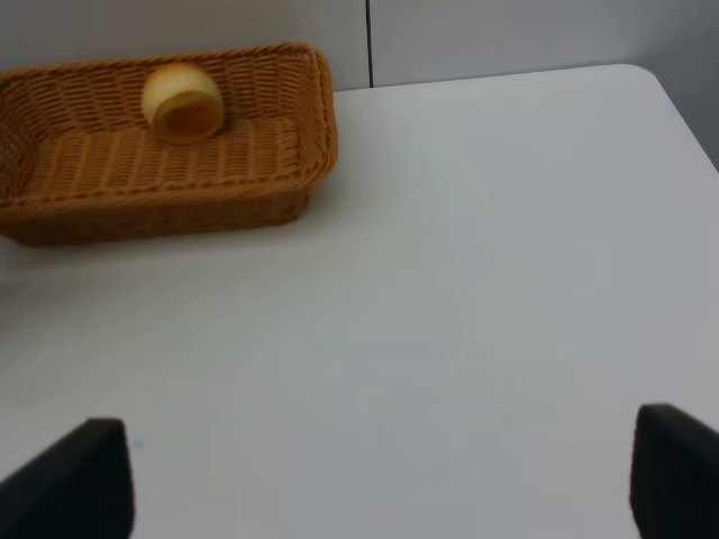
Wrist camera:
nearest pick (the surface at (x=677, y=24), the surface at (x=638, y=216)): The surface at (x=638, y=216)
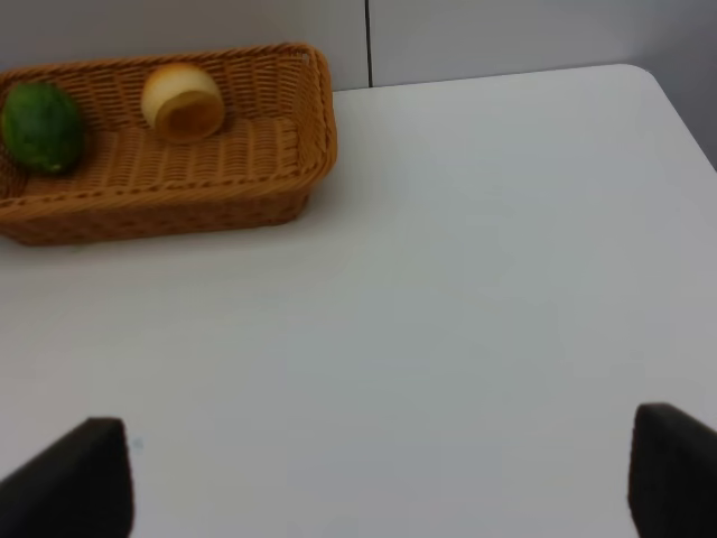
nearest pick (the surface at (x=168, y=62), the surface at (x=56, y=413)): The surface at (x=56, y=413)
